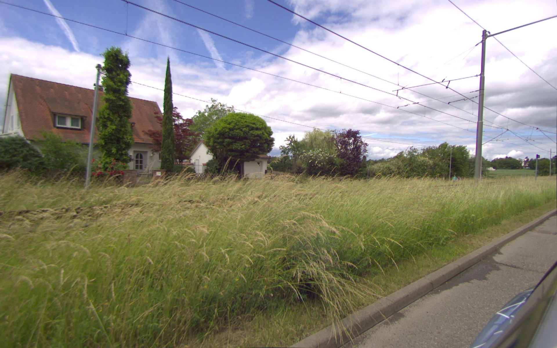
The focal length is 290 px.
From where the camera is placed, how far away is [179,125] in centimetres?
2700

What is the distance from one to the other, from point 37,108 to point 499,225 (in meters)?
31.0

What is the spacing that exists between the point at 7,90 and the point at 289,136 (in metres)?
27.4

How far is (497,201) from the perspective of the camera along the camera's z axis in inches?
324

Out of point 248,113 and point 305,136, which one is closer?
point 248,113

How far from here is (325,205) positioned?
5843 mm

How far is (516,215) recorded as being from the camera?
9251 millimetres

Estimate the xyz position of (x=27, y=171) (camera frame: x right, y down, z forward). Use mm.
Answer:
(-13600, 63, 15860)

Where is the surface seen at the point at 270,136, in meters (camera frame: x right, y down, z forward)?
(-0.40, -2.88, 25.44)

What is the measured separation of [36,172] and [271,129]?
16.6 metres

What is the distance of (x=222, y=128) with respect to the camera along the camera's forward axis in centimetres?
2336

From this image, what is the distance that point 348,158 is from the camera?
33.8 metres

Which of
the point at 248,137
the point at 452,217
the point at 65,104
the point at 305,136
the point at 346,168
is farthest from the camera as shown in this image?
the point at 305,136

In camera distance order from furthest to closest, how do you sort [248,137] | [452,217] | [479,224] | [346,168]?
1. [346,168]
2. [248,137]
3. [479,224]
4. [452,217]

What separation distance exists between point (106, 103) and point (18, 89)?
11.1m

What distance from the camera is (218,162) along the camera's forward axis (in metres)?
25.8

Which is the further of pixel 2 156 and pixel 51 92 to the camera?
pixel 51 92

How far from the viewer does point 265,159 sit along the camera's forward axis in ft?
116

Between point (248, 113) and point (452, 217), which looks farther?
point (248, 113)

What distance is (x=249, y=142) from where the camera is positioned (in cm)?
2520

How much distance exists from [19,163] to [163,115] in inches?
343

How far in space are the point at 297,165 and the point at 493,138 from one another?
29.2m

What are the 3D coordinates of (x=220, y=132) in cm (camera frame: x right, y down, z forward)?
(-448, -303, 2368)
